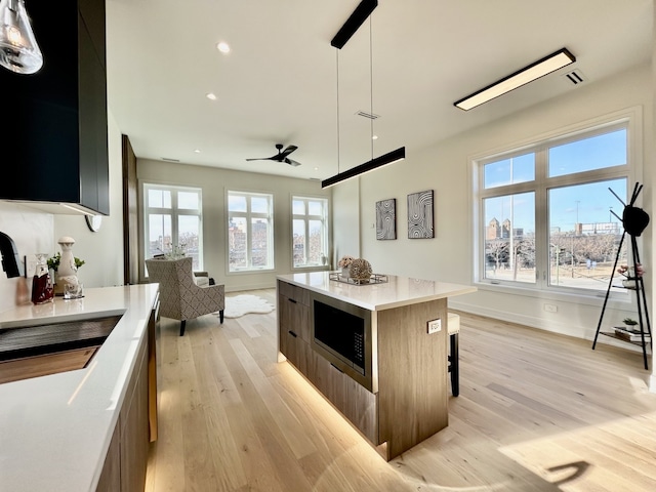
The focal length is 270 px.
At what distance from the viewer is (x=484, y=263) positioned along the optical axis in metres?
4.44

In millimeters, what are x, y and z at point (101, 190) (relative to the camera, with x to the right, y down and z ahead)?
(-1449, -358, 1750)

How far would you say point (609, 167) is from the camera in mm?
3131

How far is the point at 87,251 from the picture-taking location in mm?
2768

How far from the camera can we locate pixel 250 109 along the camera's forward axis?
359 cm

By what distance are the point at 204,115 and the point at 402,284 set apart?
350cm

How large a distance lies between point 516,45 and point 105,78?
3.32 metres

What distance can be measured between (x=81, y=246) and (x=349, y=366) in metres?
2.75

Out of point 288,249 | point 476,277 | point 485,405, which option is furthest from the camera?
point 288,249

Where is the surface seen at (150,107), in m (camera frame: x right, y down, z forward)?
(-2.28, -1.78, 3.50)

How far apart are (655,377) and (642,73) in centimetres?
297

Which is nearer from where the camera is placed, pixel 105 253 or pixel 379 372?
pixel 379 372

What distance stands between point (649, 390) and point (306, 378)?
277cm

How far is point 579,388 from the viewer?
2248 mm

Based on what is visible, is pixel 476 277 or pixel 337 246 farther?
pixel 337 246

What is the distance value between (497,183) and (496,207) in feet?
1.19

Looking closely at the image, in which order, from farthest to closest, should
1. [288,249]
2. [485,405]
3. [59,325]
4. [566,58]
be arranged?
[288,249], [566,58], [485,405], [59,325]

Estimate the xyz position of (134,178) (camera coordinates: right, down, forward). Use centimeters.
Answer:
(-371, -129, 523)

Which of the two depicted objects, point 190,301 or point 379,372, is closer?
point 379,372

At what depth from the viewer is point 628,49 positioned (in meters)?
2.57

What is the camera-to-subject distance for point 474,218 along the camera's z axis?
4406 mm

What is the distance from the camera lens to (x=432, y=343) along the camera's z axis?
5.70ft

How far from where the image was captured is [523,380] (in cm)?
239
